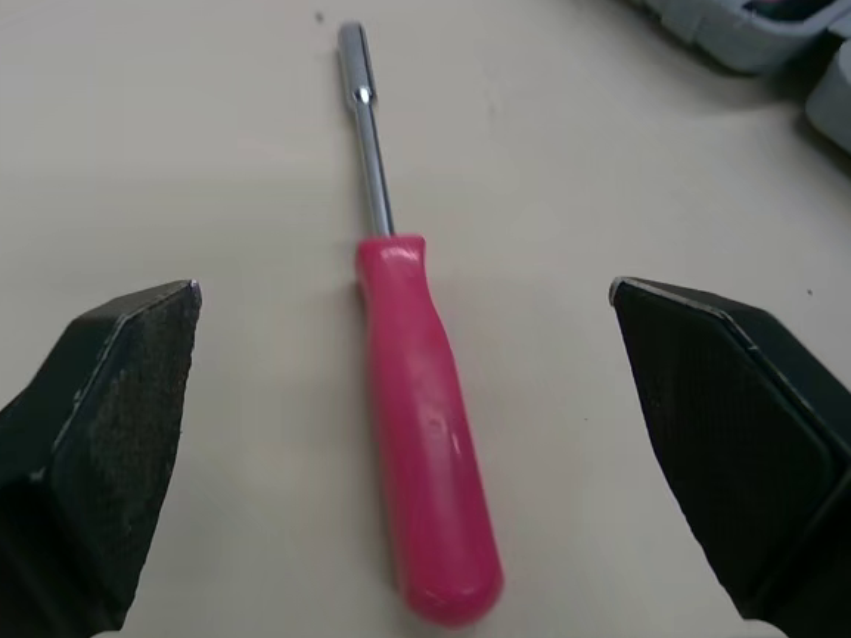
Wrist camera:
The object referred to as the screwdriver handle is roughly 4in long.
